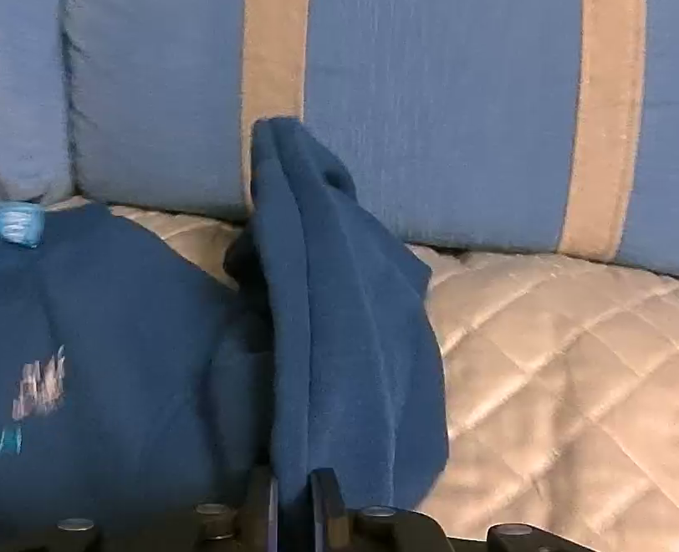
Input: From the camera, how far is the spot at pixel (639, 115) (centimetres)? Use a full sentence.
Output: Along the camera's viewing axis, the spot at pixel (639, 115) is 35.2 centimetres out.
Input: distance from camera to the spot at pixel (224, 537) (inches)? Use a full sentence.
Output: The estimated depth of the spot at pixel (224, 537) from the camera is 3.6 inches.
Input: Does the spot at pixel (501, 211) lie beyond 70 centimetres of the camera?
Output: no
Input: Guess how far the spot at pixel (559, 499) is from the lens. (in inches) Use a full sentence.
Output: The spot at pixel (559, 499) lies at roughly 10.2 inches from the camera.
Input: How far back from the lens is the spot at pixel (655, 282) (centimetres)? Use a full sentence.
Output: The estimated depth of the spot at pixel (655, 282) from the camera is 38.6 centimetres.
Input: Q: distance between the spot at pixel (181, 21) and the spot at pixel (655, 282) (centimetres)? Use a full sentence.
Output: The spot at pixel (181, 21) and the spot at pixel (655, 282) sit about 36.5 centimetres from each other.
